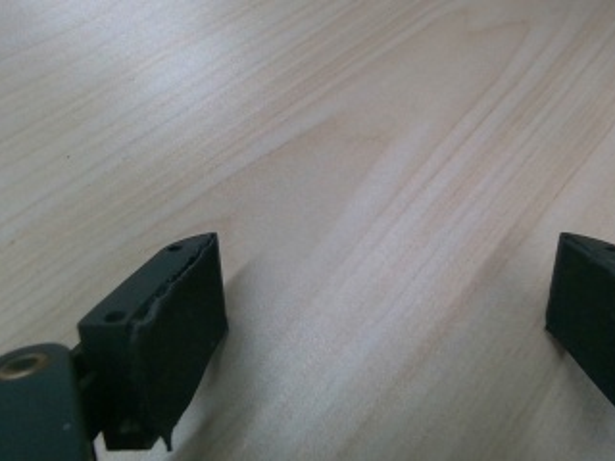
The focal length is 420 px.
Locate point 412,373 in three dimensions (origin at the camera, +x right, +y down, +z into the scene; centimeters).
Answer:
(2.5, 3.4, 9.6)

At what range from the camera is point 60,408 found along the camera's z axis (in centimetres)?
4.9

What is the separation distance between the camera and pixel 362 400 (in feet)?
0.310

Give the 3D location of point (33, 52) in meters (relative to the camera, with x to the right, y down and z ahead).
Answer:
(-0.101, -0.066, 0.163)

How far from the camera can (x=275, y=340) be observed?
103 millimetres

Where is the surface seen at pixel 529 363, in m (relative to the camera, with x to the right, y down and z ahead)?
(0.053, 0.032, 0.095)

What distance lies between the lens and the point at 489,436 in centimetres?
8.8

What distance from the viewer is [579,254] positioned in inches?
2.91

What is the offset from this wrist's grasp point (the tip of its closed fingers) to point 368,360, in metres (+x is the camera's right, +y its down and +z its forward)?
(-0.005, 0.023, -0.014)

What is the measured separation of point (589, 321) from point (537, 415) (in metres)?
0.031

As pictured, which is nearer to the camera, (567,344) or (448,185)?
(567,344)

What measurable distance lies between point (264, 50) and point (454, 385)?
128mm

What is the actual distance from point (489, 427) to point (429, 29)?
13.7 cm

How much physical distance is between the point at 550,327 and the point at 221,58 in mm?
137

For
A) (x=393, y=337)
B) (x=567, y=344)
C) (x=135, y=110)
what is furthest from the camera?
(x=135, y=110)

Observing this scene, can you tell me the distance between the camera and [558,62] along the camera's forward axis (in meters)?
0.142

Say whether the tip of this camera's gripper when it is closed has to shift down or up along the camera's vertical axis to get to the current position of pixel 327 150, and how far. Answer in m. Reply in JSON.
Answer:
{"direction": "up", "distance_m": 0.032}

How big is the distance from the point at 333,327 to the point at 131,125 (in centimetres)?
9.4

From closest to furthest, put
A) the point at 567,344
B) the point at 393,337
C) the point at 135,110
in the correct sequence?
the point at 567,344, the point at 393,337, the point at 135,110

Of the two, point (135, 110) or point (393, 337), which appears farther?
point (135, 110)

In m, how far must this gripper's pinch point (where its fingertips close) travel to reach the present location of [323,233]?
0.017

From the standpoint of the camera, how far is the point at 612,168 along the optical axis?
0.390 feet

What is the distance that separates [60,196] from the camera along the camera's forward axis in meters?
0.129

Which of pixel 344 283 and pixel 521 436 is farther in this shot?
pixel 344 283

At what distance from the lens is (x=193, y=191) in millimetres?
127

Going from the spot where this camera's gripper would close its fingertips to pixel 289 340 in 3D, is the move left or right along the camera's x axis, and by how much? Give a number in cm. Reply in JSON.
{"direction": "left", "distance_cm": 2.4}

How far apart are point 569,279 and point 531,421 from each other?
0.035 metres
